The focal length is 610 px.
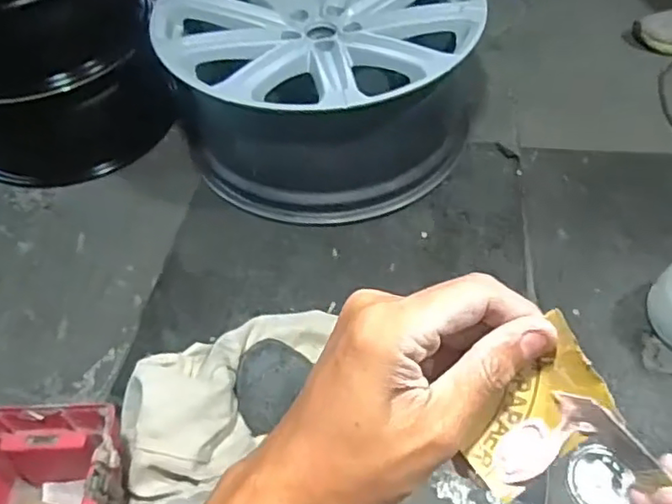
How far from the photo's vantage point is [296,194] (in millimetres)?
1100

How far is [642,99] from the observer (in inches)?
50.46

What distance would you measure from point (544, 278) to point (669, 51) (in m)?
0.736

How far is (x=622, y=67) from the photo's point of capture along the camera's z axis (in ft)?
4.430

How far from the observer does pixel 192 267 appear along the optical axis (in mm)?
1037

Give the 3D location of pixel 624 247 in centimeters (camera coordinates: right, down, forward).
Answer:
(49.6, -0.8, 103.0)

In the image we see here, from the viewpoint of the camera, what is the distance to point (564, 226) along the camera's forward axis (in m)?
1.074

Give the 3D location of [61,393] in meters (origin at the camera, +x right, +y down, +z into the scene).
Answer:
(-0.394, 0.204, 0.895)

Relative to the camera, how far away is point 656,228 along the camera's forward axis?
41.30 inches

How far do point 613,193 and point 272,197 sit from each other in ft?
2.064

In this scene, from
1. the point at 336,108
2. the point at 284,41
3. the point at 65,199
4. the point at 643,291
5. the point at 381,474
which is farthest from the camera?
the point at 65,199

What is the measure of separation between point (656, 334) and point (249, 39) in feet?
2.684

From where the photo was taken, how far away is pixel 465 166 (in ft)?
3.727

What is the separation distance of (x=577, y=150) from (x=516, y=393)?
1.031 meters

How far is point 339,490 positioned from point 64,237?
39.63 inches

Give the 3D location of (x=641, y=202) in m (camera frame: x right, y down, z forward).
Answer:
(0.556, -0.090, 1.092)

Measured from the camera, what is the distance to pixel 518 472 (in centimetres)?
25.6

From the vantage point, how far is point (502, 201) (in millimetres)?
1101

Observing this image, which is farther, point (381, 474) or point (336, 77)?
point (336, 77)

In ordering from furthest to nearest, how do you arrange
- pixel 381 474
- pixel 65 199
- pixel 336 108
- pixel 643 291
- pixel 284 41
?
1. pixel 65 199
2. pixel 284 41
3. pixel 643 291
4. pixel 336 108
5. pixel 381 474

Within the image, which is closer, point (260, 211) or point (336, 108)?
point (336, 108)

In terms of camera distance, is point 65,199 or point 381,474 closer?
point 381,474

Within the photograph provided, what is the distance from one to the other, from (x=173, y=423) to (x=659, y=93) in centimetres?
119.5
